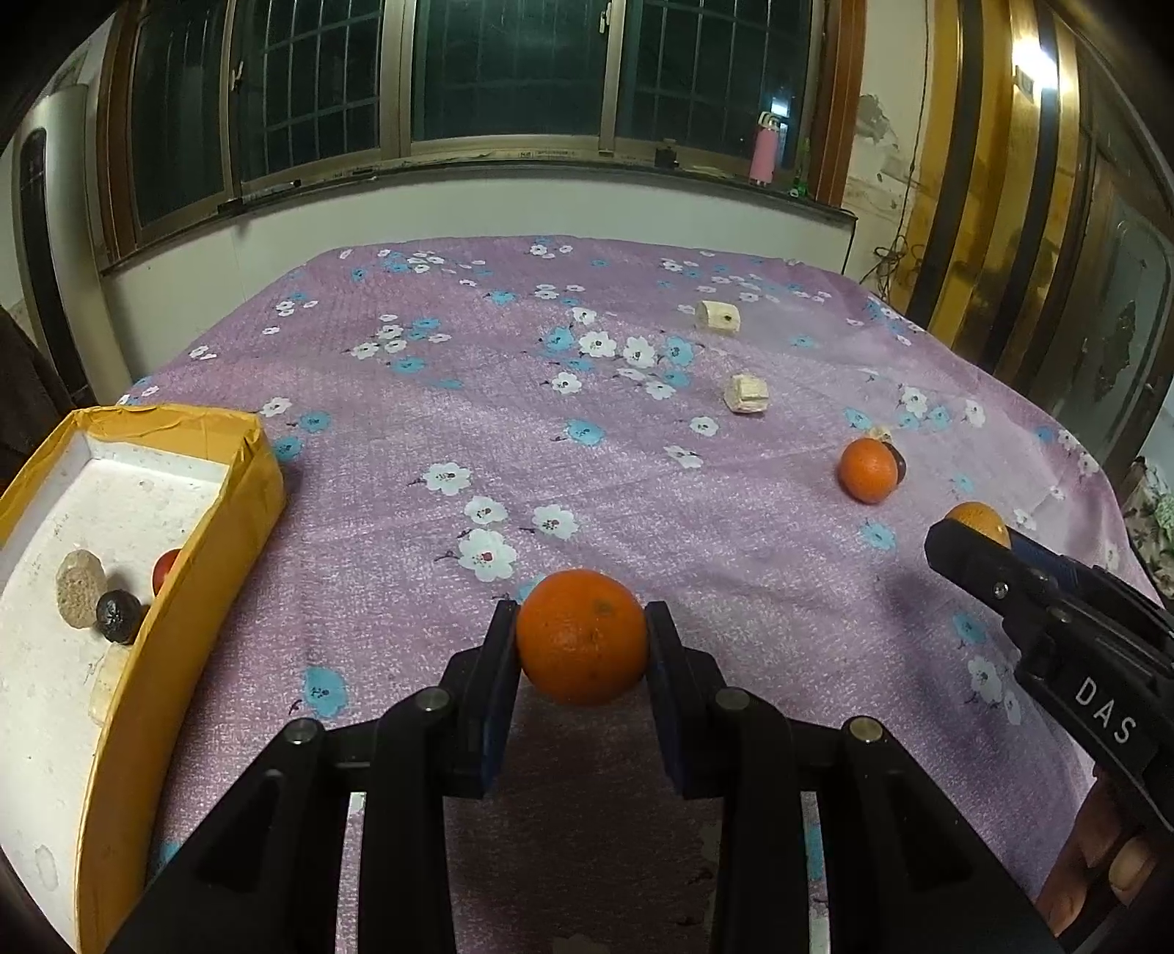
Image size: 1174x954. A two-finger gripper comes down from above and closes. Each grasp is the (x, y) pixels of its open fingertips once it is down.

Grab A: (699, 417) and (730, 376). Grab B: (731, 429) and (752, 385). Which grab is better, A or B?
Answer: B

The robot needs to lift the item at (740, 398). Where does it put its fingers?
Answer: [[707, 379], [773, 430]]

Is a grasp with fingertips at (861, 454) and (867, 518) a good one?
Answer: Yes

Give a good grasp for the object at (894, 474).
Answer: [[828, 478], [896, 493]]

